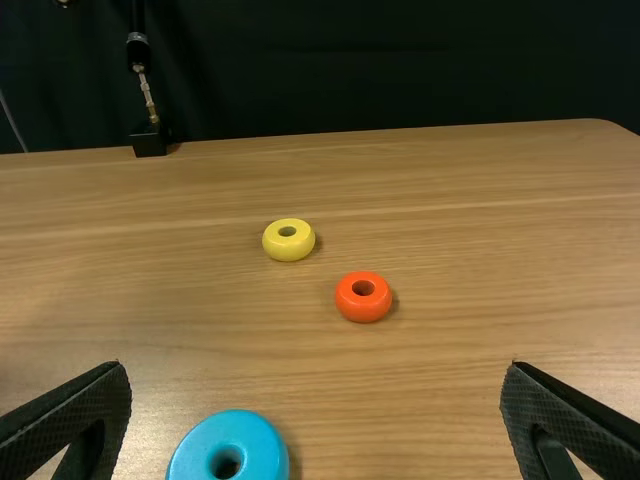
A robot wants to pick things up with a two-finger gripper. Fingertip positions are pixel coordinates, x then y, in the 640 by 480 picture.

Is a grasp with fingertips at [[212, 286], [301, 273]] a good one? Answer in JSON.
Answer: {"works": false, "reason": "misses"}

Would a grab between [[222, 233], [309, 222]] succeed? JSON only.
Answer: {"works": false, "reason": "misses"}

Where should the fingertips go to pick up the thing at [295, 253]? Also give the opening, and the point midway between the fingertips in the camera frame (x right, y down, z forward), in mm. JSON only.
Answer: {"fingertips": [[251, 250], [326, 242]], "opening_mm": 70, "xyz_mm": [-23, 4, 366]}

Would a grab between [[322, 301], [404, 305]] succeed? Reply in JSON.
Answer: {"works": true}

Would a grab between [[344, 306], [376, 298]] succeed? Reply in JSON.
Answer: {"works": false, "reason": "too_narrow"}

